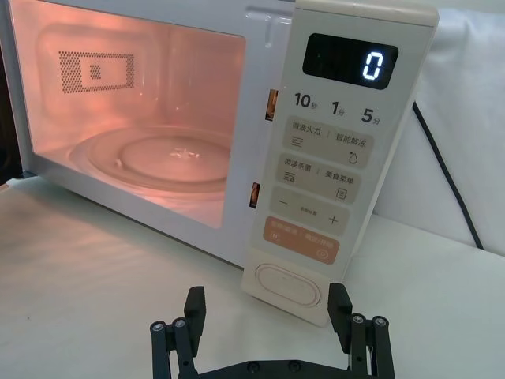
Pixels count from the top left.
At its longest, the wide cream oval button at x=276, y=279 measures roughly 57 mm.
